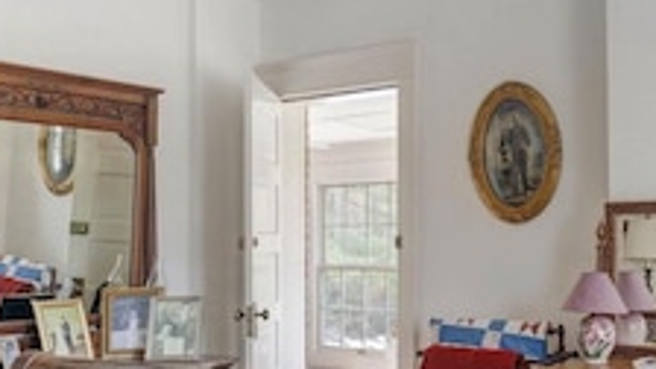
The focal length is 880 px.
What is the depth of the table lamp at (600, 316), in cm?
313.5
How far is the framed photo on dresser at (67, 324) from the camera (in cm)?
379.0
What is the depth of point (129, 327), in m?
4.027
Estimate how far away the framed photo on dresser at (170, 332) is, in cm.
410.2
